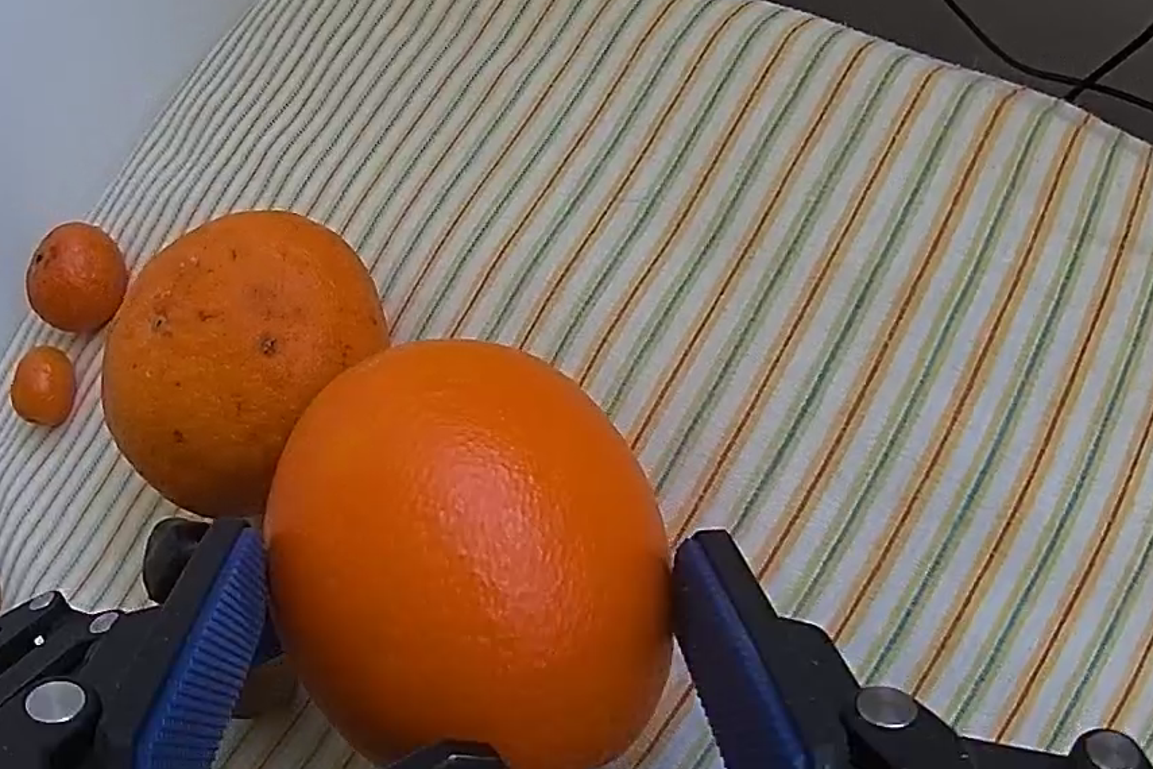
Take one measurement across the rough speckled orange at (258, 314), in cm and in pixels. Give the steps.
Real size ≈ 6.9 cm
Edge pixels: (136, 473), (326, 227)
Size in the image = √((326 − 136)² + (473 − 227)²) = 311 px
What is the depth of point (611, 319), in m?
0.176
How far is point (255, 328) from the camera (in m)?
0.165
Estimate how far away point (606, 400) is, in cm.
16.9
